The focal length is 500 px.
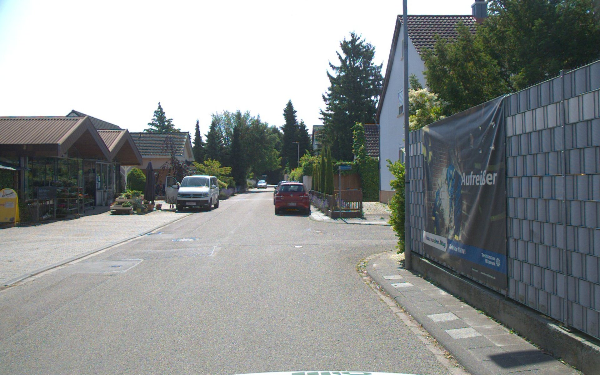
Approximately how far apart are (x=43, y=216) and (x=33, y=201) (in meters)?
1.68

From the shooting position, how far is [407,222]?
29.5ft

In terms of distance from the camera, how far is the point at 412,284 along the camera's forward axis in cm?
752

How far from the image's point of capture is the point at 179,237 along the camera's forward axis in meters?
15.2

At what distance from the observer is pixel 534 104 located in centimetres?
481

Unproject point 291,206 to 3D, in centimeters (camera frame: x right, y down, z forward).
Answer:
(-66, 103, 2455)

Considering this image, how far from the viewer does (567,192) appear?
14.1ft

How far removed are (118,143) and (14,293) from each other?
23.4 meters

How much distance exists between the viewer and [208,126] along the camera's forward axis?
7465 cm

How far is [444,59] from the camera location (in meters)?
10.2

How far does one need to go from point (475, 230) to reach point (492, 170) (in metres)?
0.82

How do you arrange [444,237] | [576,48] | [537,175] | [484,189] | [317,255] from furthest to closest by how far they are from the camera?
[317,255], [576,48], [444,237], [484,189], [537,175]

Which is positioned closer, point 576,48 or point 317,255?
point 576,48

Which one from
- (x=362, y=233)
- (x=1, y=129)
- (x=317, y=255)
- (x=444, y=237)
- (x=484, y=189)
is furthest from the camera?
(x=1, y=129)

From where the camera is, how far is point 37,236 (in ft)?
53.4

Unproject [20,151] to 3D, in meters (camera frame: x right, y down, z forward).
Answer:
(-12.41, -1.38, 22.01)

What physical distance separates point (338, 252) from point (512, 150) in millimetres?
6154

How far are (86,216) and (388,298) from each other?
821 inches

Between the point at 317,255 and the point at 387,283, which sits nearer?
the point at 387,283

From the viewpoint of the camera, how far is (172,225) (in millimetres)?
19902

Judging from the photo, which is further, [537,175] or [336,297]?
[336,297]

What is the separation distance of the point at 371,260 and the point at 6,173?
17.5 m

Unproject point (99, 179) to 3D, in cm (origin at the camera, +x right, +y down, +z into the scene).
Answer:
(-1252, -29, 3076)
